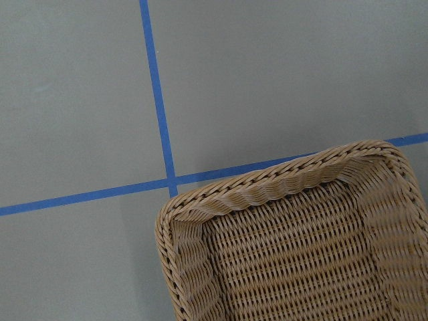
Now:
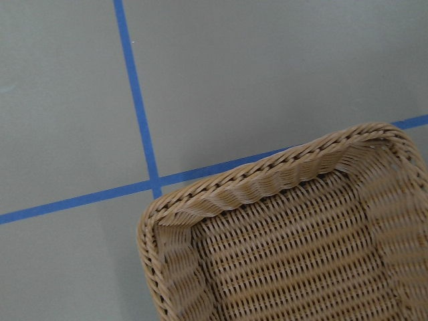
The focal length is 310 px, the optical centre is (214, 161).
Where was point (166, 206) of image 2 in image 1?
[182, 204]
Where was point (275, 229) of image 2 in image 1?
[279, 230]
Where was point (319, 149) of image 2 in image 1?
[322, 161]
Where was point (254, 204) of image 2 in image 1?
[260, 207]
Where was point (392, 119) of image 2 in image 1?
[392, 135]
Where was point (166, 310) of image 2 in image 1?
[178, 295]
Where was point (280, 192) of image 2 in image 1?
[285, 197]
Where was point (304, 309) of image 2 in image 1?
[301, 304]
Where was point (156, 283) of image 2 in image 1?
[170, 271]
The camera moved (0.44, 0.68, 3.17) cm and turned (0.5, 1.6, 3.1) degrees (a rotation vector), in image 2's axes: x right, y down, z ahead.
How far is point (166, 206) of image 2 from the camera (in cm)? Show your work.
Match in image 1: (182, 204)
Lens distortion: small
Corrected for the turn = (182, 204) rotated by (-0.5, -1.6, -3.1) degrees = (176, 209)
Parallax in x = 176 - 166 = 10 px
Pixels from centre = 176 - 214 = -38 px
Depth = (focal length × move right - pixels from centre × move ahead) / parallax = (310 × 0.44 - (-38) × 3.17) / 10 = (136.4 - (-120.46)) / 10 = 256.86 / 10 = 25.7 cm
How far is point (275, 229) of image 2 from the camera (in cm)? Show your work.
Match in image 1: (279, 230)
Lens distortion: small
Corrected for the turn = (279, 230) rotated by (-0.5, -1.6, -3.1) degrees = (274, 229)
Parallax in x = 274 - 275 = -1 px, too small to triangulate
Depth ≈ 30.7 cm
